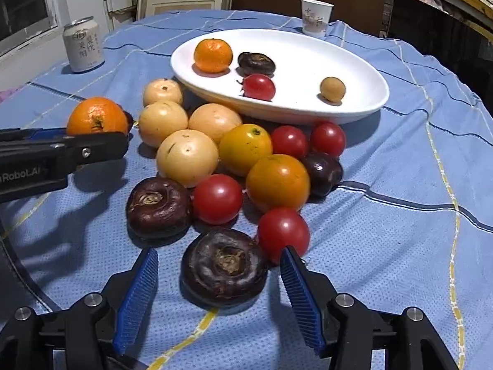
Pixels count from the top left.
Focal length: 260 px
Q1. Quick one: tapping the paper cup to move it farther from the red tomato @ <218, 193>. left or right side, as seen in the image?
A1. left

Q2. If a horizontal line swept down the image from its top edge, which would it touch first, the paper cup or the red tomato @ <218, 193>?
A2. the paper cup

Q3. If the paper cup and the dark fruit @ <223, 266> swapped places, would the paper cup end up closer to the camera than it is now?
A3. yes

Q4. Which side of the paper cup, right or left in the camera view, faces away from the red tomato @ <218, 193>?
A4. right

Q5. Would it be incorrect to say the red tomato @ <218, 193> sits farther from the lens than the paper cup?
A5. yes

